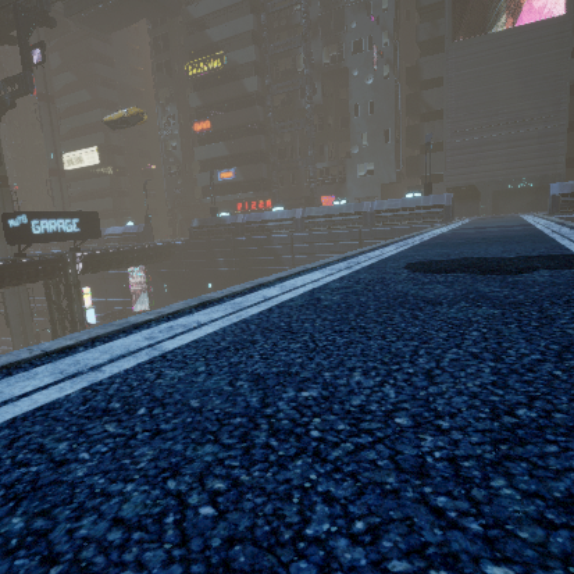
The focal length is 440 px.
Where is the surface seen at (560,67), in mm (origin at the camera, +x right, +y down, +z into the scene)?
(21806, -17598, 40072)

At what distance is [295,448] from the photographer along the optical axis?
4.92 feet

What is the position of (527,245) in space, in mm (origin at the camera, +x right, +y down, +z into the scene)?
(4398, -731, 8921)

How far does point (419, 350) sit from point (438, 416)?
866 millimetres

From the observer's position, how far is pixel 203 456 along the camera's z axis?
4.78ft

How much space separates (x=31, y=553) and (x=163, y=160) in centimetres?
6279

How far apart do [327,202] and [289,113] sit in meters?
10.8

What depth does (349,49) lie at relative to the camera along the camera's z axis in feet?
157

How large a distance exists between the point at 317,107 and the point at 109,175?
30945 mm

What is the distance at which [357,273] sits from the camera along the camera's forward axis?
20.9 ft

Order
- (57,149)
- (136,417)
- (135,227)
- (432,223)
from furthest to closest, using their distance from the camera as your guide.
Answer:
(57,149) → (135,227) → (432,223) → (136,417)

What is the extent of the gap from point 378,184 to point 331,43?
1524 cm

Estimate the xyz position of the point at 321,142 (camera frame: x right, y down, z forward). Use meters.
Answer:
(3.52, -16.02, 51.80)

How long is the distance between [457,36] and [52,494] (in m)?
70.0

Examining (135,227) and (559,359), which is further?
(135,227)

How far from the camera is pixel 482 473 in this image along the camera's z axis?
1330 mm

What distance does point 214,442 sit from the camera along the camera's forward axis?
1553 millimetres

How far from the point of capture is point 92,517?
1.14 m

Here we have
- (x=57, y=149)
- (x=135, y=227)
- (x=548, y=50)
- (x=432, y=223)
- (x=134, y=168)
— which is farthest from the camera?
(x=134, y=168)

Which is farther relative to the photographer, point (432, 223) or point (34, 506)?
point (432, 223)

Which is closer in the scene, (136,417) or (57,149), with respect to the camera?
(136,417)

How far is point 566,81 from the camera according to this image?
131 feet

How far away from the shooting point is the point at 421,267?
653 cm
